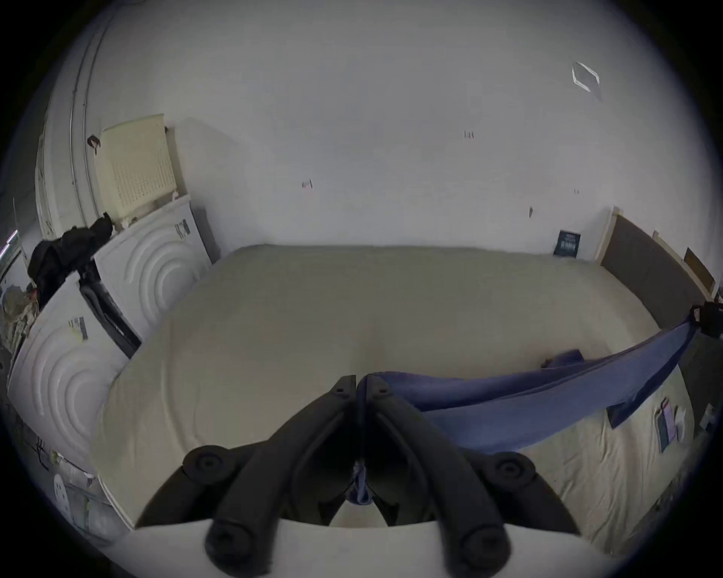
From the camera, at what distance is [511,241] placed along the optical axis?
2.638ft

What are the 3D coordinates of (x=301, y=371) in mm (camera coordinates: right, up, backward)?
(-121, -165, -400)

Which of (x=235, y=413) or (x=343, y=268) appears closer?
(x=235, y=413)

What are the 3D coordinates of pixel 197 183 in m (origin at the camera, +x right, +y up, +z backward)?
(-0.851, 0.552, -0.804)

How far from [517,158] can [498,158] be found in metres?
0.09

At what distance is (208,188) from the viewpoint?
821 millimetres

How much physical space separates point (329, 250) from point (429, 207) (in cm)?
43.7

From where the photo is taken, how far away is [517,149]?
0.57 m

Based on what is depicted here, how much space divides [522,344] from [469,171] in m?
0.64

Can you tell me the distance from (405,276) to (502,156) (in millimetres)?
627

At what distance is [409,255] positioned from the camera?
780 mm

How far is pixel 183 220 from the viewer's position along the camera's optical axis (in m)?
0.73

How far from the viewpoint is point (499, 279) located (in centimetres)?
62.0

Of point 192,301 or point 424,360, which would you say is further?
point 192,301

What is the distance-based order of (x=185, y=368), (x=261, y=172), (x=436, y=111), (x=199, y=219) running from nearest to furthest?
(x=185, y=368), (x=436, y=111), (x=261, y=172), (x=199, y=219)

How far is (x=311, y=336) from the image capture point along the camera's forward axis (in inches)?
18.75

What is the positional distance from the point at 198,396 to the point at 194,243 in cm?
80.4

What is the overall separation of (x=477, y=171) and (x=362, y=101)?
0.50 m

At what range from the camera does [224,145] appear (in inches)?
27.02

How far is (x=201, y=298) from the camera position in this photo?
0.62 meters

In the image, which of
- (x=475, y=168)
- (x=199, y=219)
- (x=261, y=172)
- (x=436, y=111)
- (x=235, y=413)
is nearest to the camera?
(x=235, y=413)

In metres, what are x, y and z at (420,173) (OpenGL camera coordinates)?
(0.221, 0.439, -0.710)

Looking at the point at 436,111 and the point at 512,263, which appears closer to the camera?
the point at 436,111
